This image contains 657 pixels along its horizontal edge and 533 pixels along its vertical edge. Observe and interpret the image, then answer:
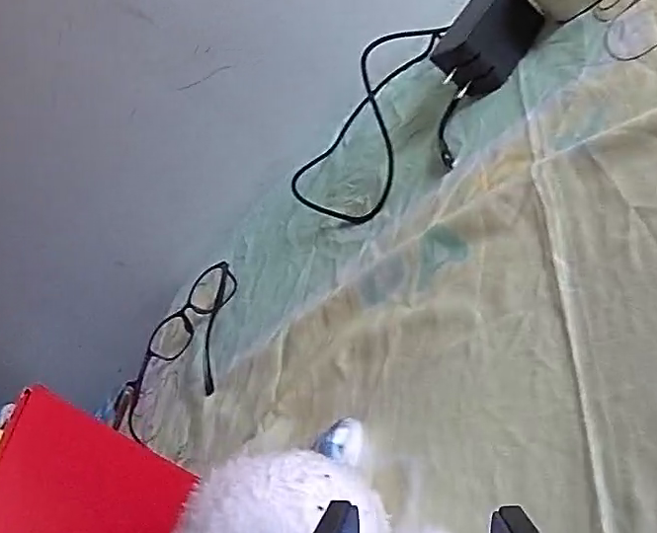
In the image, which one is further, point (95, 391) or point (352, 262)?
point (95, 391)

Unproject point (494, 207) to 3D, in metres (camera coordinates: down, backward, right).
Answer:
(-0.028, -0.334, 0.076)

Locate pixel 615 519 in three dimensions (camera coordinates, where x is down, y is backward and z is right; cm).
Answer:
(6.8, -18.1, 7.7)

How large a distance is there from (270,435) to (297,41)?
0.385m

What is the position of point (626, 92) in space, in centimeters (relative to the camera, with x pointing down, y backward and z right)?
(-8.0, -30.4, 13.0)

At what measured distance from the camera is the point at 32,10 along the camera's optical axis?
66.0 centimetres

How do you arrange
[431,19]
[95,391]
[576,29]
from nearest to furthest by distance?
[576,29], [431,19], [95,391]

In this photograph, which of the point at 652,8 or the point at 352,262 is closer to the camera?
the point at 652,8

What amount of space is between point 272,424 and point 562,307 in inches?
8.06

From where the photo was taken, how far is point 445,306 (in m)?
0.325

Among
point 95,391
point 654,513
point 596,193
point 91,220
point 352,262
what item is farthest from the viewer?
point 95,391

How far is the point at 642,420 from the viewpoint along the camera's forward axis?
19.4cm

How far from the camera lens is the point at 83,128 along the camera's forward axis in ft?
2.451

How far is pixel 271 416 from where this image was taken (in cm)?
41.1

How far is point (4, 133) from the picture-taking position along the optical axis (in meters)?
0.768

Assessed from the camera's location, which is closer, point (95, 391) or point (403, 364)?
point (403, 364)

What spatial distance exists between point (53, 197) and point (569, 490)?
74.5 cm

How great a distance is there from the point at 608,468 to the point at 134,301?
78.3cm

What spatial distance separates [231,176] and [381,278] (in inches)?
15.79

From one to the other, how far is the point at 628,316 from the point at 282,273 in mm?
361

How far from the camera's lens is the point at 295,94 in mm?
684

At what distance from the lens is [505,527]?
0.116m

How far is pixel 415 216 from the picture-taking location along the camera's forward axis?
0.414 m
